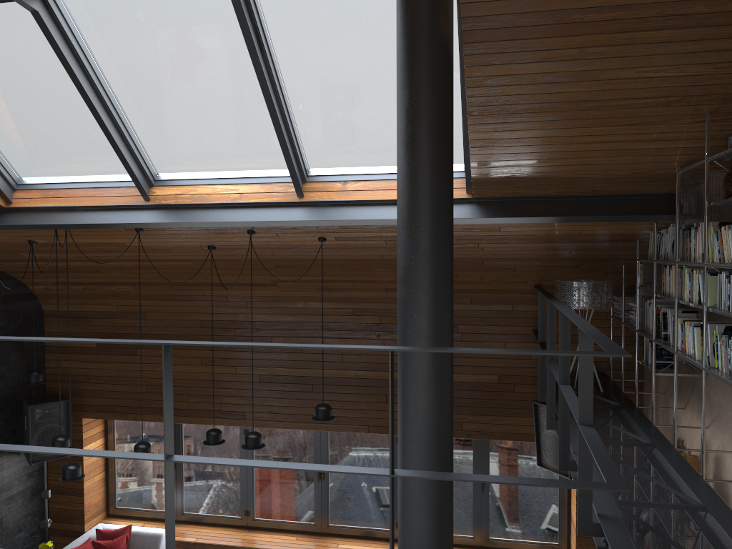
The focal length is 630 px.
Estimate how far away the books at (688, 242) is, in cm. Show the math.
Opposite edges: (688, 228), (687, 261)
Physical size ≈ 21.2 cm
Size in pixels = √((688 - 687)² + (261 - 228)²) = 33 px
Distance = focal length · physical size / size in pixels = 630 · 21.2 / 33 = 404.7 cm
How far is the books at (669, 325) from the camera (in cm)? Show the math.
Opposite edges: (668, 307), (669, 343)
Physical size ≈ 26.0 cm
Size in pixels = √((669 - 668)² + (343 - 307)²) = 36 px
Distance = focal length · physical size / size in pixels = 630 · 26.0 / 36 = 455.0 cm
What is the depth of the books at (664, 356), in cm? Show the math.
Opposite edges: (659, 345), (659, 372)
Physical size ≈ 20.3 cm
Size in pixels = 372 - 345 = 27 px
Distance = focal length · physical size / size in pixels = 630 · 20.3 / 27 = 473.7 cm
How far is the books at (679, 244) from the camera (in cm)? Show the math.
Opposite edges: (674, 223), (674, 259)
Physical size ≈ 25.4 cm
Size in pixels = 259 - 223 = 36 px
Distance = focal length · physical size / size in pixels = 630 · 25.4 / 36 = 444.5 cm
